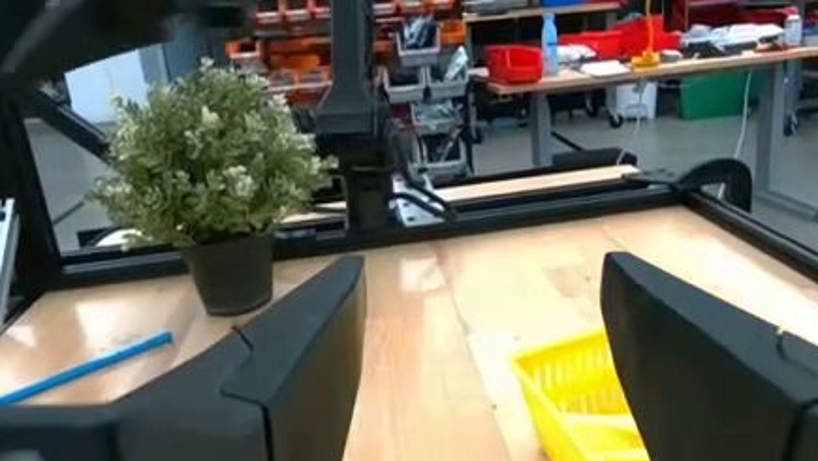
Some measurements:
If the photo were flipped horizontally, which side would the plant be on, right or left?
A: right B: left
A: right
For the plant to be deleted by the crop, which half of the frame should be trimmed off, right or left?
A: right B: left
B: left
